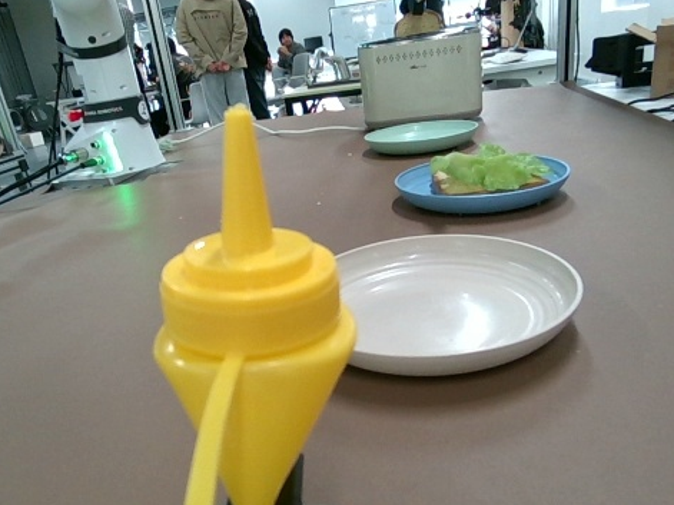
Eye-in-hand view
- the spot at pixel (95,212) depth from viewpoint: 85.1 cm
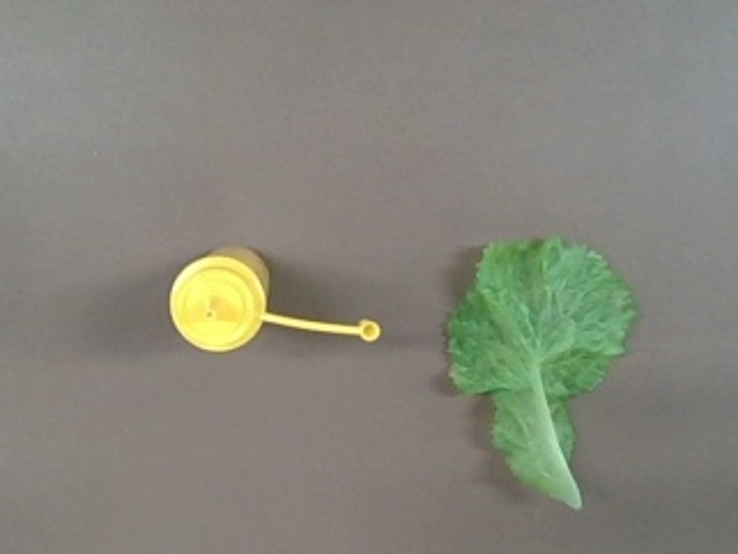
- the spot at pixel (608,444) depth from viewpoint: 60.8 cm
